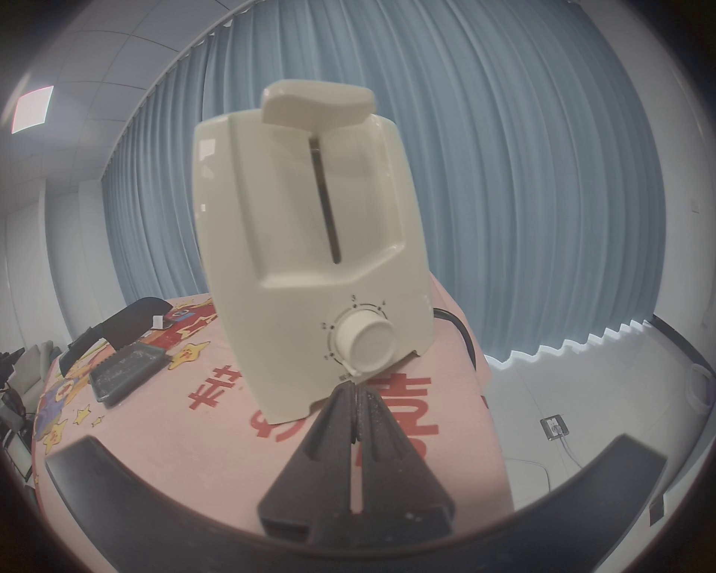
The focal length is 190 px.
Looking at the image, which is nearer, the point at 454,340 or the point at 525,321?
the point at 454,340

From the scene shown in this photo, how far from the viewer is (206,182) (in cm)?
6.0

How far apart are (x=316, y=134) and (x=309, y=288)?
7.5 centimetres

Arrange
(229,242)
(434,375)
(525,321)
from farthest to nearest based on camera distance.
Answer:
(525,321) → (434,375) → (229,242)

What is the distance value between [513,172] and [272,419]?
1.056m

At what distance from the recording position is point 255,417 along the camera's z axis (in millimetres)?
97

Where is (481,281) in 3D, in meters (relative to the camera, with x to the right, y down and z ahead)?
(0.592, -0.023, 0.835)

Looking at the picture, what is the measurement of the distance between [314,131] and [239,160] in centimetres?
3.8

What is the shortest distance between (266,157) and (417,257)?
9.4 centimetres

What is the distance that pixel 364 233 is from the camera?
99 millimetres

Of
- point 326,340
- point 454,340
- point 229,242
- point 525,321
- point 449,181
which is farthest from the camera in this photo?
point 525,321

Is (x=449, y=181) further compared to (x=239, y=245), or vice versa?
(x=449, y=181)

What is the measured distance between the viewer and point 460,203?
29.29 inches

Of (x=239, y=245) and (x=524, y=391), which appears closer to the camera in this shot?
(x=239, y=245)

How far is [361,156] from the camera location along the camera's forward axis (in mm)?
91

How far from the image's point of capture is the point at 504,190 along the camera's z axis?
2.192ft

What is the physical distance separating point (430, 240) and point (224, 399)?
88.5cm

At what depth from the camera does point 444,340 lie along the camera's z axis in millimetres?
141

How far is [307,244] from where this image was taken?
8.7cm

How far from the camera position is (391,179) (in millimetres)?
99

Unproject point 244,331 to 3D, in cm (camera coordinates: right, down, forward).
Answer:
(-5.0, 2.0, 7.7)

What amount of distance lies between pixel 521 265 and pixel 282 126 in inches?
41.42

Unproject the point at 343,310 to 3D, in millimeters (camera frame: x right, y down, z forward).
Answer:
(-7, 11, 90)
